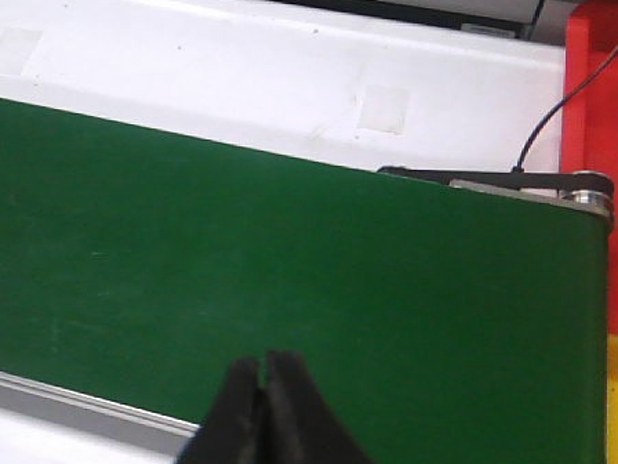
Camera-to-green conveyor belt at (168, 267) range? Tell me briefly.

322 mm from the camera.

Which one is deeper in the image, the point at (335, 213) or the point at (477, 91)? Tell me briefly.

Probably the point at (477, 91).

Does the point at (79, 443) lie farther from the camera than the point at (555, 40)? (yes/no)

no

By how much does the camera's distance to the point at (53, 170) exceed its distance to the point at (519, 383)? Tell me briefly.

Around 52 mm, I think.

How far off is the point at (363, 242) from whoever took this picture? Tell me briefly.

332 mm or so.

